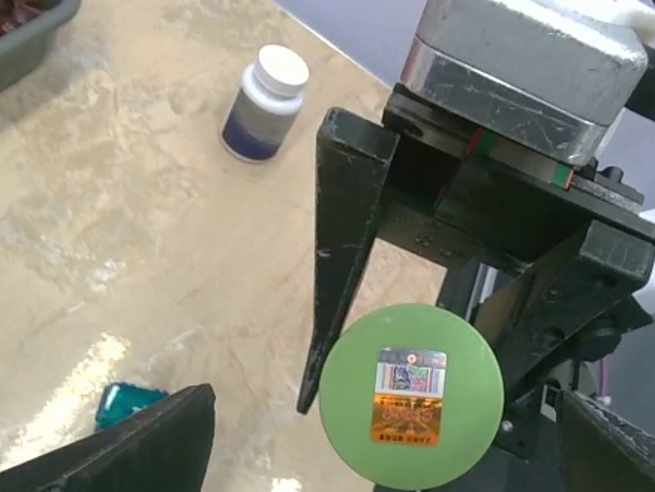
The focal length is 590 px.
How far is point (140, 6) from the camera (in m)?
0.505
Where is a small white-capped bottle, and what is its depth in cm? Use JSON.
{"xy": [270, 99], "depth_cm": 43.6}
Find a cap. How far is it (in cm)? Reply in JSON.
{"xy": [279, 66], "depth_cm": 43.0}
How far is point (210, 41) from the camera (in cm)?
52.9
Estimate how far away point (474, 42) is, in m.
0.103
